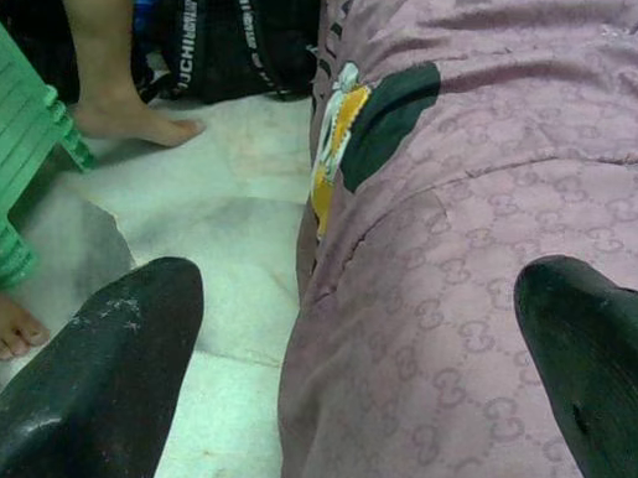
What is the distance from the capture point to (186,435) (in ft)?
2.061

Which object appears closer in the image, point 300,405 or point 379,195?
point 379,195

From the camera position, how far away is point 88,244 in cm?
84.6

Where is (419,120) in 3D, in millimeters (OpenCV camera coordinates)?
(64, -75, 320)

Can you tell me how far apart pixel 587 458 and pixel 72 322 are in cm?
8.0

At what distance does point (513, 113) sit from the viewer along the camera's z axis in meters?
0.295

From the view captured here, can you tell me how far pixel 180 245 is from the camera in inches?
32.62

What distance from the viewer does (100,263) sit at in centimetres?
81.8

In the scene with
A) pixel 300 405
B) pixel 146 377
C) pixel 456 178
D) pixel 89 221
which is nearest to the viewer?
pixel 146 377

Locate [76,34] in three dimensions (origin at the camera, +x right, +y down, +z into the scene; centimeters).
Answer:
(-36.7, -31.1, 77.4)

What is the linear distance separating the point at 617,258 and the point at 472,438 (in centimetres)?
10.1

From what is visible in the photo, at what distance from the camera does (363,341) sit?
254mm

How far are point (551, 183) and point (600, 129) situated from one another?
0.060 m

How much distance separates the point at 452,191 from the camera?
264 millimetres

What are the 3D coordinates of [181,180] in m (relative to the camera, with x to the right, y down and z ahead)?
(-0.251, -0.107, 0.928)

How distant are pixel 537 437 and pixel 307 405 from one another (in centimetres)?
20.0

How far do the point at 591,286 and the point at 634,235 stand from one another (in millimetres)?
169

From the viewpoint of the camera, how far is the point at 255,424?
62.7cm

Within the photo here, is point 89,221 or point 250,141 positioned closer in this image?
point 89,221

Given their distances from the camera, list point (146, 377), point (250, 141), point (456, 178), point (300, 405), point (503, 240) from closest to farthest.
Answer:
point (146, 377), point (503, 240), point (456, 178), point (300, 405), point (250, 141)

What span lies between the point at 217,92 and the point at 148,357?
40.83 inches

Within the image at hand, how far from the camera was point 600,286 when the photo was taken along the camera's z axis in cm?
7.7

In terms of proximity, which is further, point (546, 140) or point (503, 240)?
point (546, 140)
